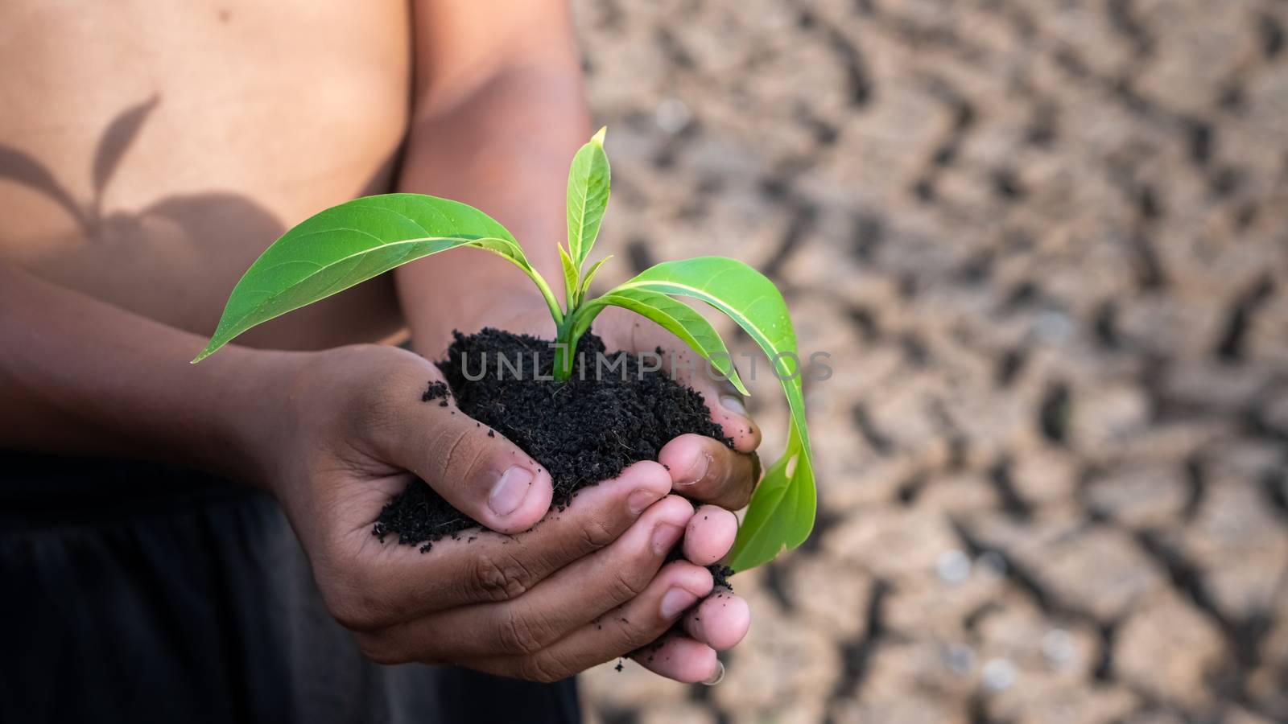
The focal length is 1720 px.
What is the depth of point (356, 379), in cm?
49.9
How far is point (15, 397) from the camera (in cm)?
53.9
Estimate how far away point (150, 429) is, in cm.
54.3
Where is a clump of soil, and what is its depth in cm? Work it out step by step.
Location: (551, 419)
Endpoints: (380, 512), (695, 391)
Span in the image = sqrt((695 - 380)^2 + (512 - 391)^2) = 337 px
Actual span: about 10.0 cm
Depth = focal length * actual span / span in the image = 1720 * 10.0 / 337 = 51.0 cm
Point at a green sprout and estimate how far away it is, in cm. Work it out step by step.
Location: (647, 294)
Endpoints: (307, 222), (802, 397)
Span in the image = sqrt((802 - 307)^2 + (397 - 222)^2) = 525 px
Actual span: about 15.1 cm
Depth = focal length * actual span / span in the image = 1720 * 15.1 / 525 = 49.5 cm
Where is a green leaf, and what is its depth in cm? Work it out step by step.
Location: (356, 252)
Endpoints: (193, 361), (485, 214)
Span in the image = sqrt((485 - 193)^2 + (361 - 214)^2) = 327 px
Actual span: about 8.7 cm
Depth = focal length * actual span / span in the image = 1720 * 8.7 / 327 = 45.8 cm
